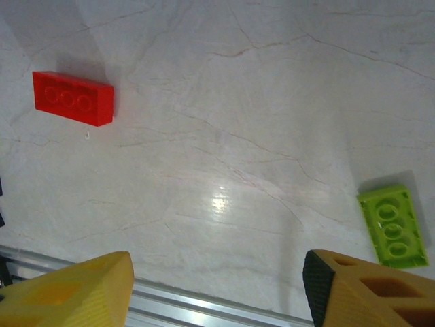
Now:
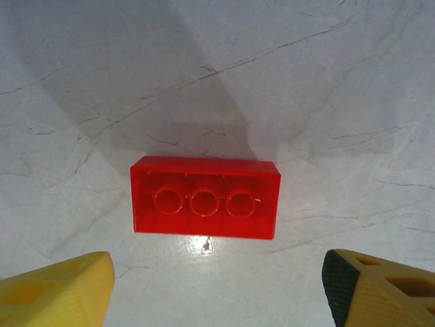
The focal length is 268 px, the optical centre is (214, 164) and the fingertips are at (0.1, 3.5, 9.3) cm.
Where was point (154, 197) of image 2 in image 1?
[44, 91]
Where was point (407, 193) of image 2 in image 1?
[192, 123]
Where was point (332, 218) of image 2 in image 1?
[151, 131]
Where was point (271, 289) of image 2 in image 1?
[121, 172]
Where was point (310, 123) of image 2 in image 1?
[137, 67]
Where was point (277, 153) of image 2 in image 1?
[120, 83]
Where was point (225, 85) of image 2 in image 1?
[93, 36]
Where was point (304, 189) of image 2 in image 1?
[135, 109]
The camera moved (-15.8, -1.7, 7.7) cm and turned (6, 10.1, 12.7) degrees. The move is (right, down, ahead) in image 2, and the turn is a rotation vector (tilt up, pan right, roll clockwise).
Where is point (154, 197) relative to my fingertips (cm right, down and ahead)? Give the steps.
In image 1: (44, 91)
Lens distortion: small
Without the rotation = (44, 91) rotated by (-6, -10.1, -12.7) degrees = (-38, 161)
Disparity in x = -38 − 154 = -192 px
Pixels from centre = -38 − 214 = -252 px
Depth = (focal length × move right − pixels from centre × move ahead) ÷ disparity = (268 × (-15.8) − (-252) × 7.7) ÷ (-192) = (-4234.4 − (-1940.4)) ÷ (-192) = -2294 ÷ (-192) = 11.9 cm
Right of the camera = (x − centre x) × depth ÷ focal length = (154 − 214) × 11.9 ÷ 268 = -2.7 cm
Down from the camera = (y − centre y) × depth ÷ focal length = (197 − 164) × 11.9 ÷ 268 = 1.5 cm
From the fingertips = (right, down, depth) − fingertips = (-2.7, 1.5, 11.9) − (0.1, 3.5, 9.3) = (-2.8, -2.0, 2.6) cm
Between the fingers? no
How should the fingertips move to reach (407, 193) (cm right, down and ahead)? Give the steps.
In image 1: (192, 123)
Lens distortion: small
Without the rotation = (192, 123) rotated by (-6, -10.1, -12.7) degrees = (138, 162)
Disparity in x = 138 − 407 = -269 px
Pixels from centre = 138 − 214 = -76 px
Depth = (focal length × move right − pixels from centre × move ahead) ÷ disparity = (268 × (-15.8) − (-76) × 7.7) ÷ (-269) = (-4234.4 − (-585.2)) ÷ (-269) = -3649.2 ÷ (-269) = 13.6 cm
Right of the camera ≈ 10.0 cm
Down from the camera ≈ 1.5 cm
From the fingertips = (right, down, depth) − fingertips = (10.0, 1.5, 13.6) − (0.1, 3.5, 9.3) = (9.9, -2.0, 4.3) cm
Between the fingers? no
